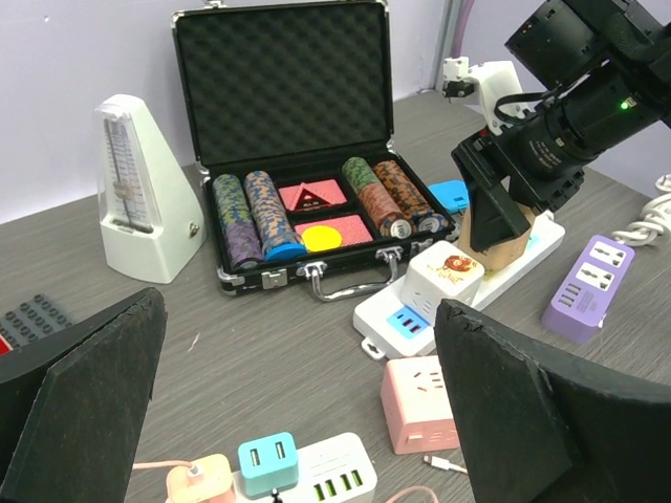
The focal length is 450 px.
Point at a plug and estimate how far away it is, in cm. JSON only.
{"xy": [267, 455], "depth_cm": 31.6}
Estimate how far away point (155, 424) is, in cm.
41.0
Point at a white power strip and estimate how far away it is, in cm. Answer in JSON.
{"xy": [385, 343], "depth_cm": 45.1}
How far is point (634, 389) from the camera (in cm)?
7.3
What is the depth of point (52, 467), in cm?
8.4
